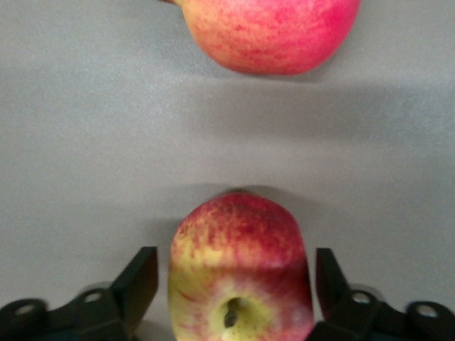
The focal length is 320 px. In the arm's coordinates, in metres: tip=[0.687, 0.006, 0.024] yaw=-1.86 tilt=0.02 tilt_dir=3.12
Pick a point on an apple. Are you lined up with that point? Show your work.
Apple: pixel (239, 289)
Where the gripper would land: (236, 270)
Offset right in the image ≈ 0.004 m
Offset up in the image ≈ 0.012 m (measured parallel to the ground, though from here the point appears below the landing spot)
Image right, in the arm's axes = (cos(yaw), sin(yaw)) = (cos(-1.86), sin(-1.86)) = (-0.285, -0.958)
Image up, in the arm's axes = (-sin(yaw), cos(yaw)) = (0.958, -0.285)
Move = offset right × image right + offset up × image up = 0.004 × (-0.285, -0.958) + 0.012 × (0.958, -0.285) = (0.010, -0.007) m
Target = tip + move = (0.687, 0.006) + (0.010, -0.007) = (0.697, -0.001) m
Distance to move = √(0.010² + (-0.007)²) = 0.012 m
Lined up (within 0.02 m)? 0.012 < 0.02, so yes
